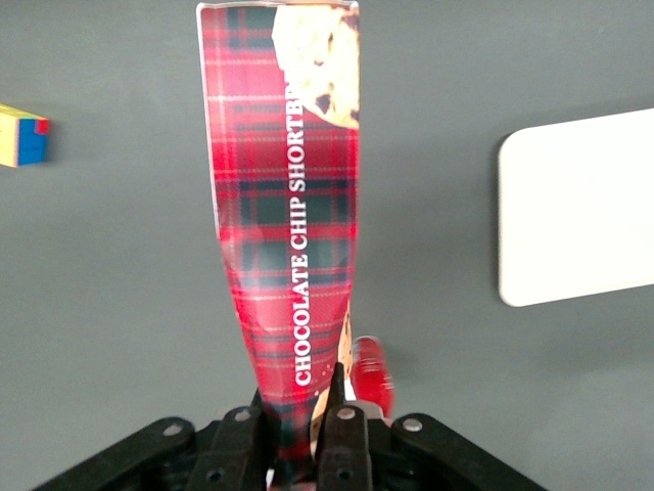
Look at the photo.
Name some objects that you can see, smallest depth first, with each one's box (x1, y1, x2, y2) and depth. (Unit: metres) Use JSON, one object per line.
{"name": "colorful toy block", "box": [0, 104, 49, 168], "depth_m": 0.449}
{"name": "red cylindrical object", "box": [351, 337, 394, 417], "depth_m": 0.516}
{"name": "white rectangular board", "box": [499, 109, 654, 307], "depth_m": 0.574}

